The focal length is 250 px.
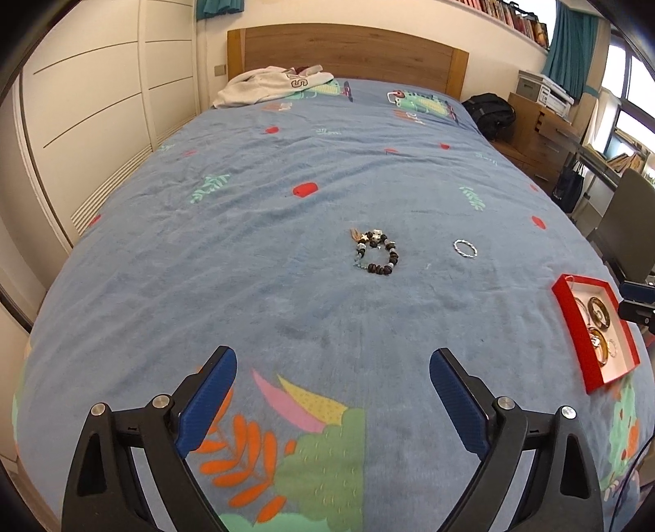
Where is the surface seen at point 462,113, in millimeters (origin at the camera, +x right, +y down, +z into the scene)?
(720, -919, 1041)

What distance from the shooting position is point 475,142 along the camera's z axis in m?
0.824

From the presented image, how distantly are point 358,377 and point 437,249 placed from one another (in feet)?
0.707

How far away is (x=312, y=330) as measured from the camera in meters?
0.249

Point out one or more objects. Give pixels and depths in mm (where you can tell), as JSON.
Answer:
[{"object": "beaded bracelet", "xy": [376, 253]}, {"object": "bedspread", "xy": [287, 287], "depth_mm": 278}]

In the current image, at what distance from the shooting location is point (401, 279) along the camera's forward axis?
298mm

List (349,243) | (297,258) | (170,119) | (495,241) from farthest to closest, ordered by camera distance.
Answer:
(170,119)
(495,241)
(349,243)
(297,258)

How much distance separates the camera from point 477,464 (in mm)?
165

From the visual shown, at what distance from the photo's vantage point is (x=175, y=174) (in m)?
0.457

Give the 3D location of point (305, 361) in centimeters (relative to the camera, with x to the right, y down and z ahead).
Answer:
(-2.6, 7.7, 22.9)

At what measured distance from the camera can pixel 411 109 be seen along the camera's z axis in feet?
3.219

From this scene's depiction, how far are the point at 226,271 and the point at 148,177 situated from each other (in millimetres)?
438

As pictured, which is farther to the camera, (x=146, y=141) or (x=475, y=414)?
(x=146, y=141)

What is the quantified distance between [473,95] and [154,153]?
6.368 feet

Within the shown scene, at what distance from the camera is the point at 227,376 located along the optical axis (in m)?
0.102

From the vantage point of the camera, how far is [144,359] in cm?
20.8

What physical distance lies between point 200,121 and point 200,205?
0.726m

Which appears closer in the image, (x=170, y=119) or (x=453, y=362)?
(x=453, y=362)
